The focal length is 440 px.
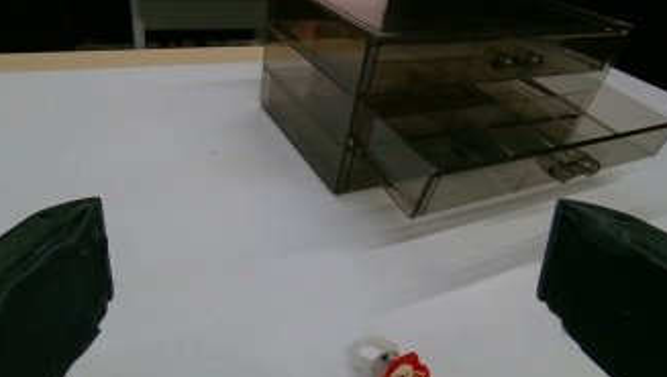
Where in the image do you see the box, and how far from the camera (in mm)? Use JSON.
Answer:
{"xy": [445, 88], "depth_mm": 288}

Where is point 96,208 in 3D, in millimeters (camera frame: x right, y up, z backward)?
(-45, -4, -81)

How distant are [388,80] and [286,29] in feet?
0.336

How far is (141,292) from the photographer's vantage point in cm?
20.6

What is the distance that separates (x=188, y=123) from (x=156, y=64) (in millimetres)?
162

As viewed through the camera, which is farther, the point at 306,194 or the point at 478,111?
the point at 478,111

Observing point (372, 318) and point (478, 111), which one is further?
point (478, 111)

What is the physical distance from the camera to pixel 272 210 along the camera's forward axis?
0.892ft

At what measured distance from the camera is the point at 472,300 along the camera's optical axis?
0.793 ft

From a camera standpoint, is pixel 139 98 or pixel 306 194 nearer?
pixel 306 194

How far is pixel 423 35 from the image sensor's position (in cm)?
25.6

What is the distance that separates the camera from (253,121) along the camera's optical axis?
1.176ft

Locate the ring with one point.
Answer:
(394,369)

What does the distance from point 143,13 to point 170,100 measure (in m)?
1.273

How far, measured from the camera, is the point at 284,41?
325 mm

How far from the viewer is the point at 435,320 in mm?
226

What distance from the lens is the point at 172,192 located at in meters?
0.269

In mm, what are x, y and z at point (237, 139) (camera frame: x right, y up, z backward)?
(-73, 37, -332)

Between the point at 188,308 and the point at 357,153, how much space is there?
13.4 cm
